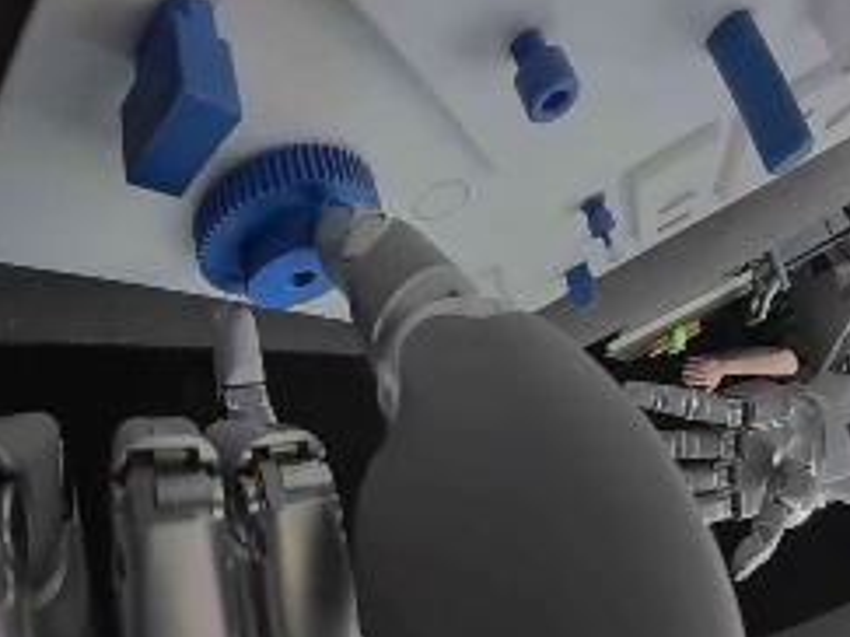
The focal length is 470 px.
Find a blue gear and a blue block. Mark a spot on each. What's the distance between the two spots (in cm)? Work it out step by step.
Blue gear: pixel (257, 225), depth ~ 12.9 cm
Blue block: pixel (183, 103), depth ~ 6.7 cm
Gap across the image ~ 0.2 cm
Depth gap = 12.9 - 6.7 = 6.2 cm
Straight-line distance = sqrt(gap across the image**2 + depth gap**2) = sqrt(0.2**2 + 6.2**2) = 6.2 cm
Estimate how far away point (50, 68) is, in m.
0.074
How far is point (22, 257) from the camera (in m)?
0.115
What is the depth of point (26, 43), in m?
0.067
